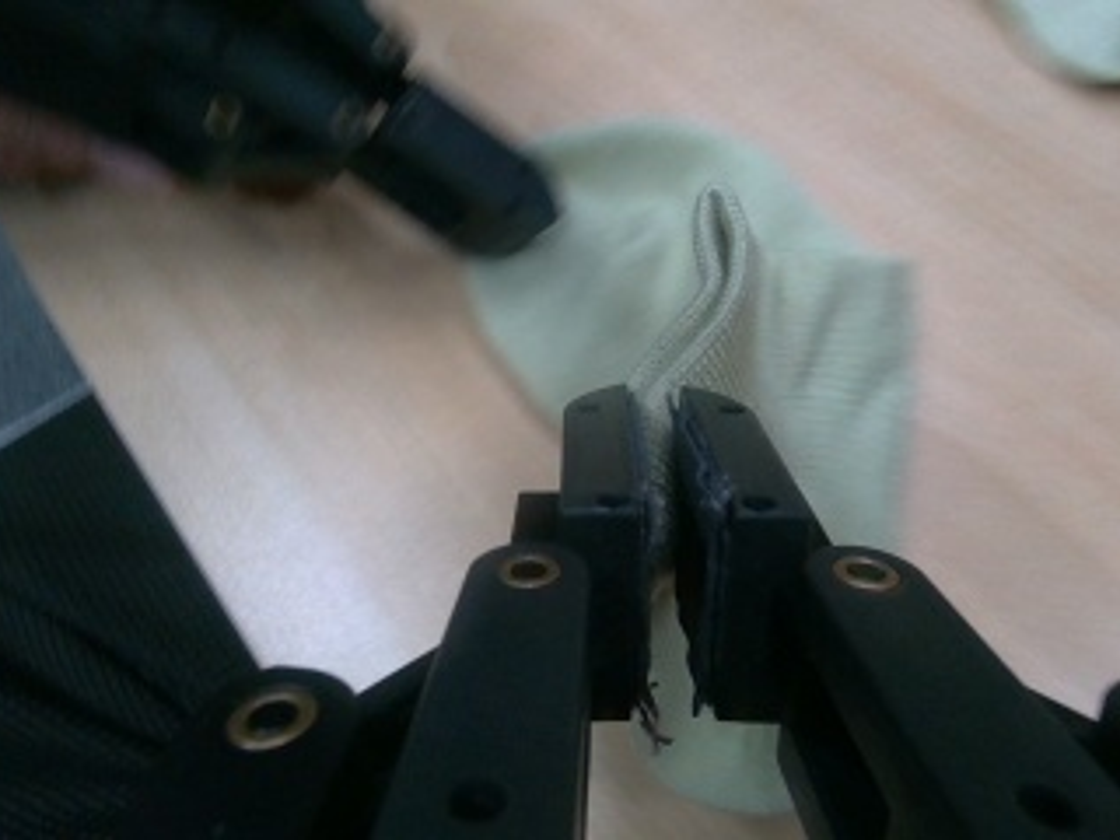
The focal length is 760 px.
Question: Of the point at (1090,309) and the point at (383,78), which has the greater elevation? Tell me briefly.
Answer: The point at (383,78) is higher.

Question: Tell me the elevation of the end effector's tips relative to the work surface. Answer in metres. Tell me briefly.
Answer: I'd estimate 0.046 metres.

